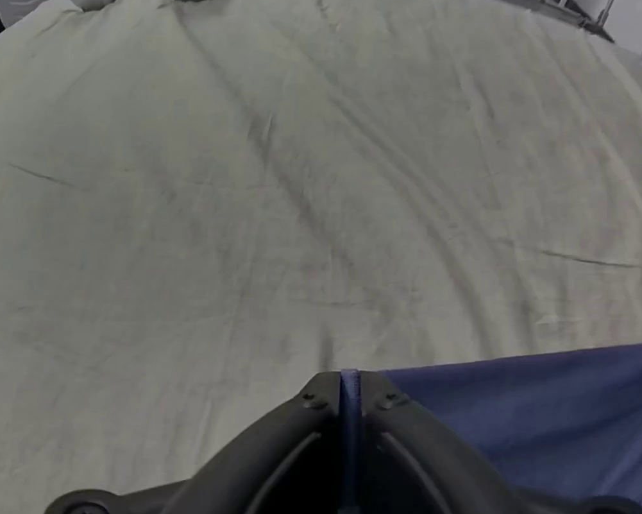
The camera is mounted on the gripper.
> Could you estimate how far the spot at pixel (x=235, y=369) is from the camera? In meters, please. Round it.
around 0.21 meters
> When you look at this photo, can you tell me which of the two, the spot at pixel (x=374, y=39) or the spot at pixel (x=286, y=165), is positioned farther away from the camera that took it?
the spot at pixel (x=374, y=39)
> What distance is the spot at pixel (x=578, y=128) from the camera at? In meters, please. Round it.
around 0.38 meters
> Looking at this photo, what's the depth of the spot at pixel (x=580, y=269)? In meters, please. Round it.
around 0.26 meters
> What distance is there between the spot at pixel (x=578, y=128) and the spot at pixel (x=580, y=269)? In meters, please. Round it.
around 0.25 meters
> I want the one farther from the camera, the spot at pixel (x=263, y=40) or the spot at pixel (x=548, y=153).
the spot at pixel (x=263, y=40)
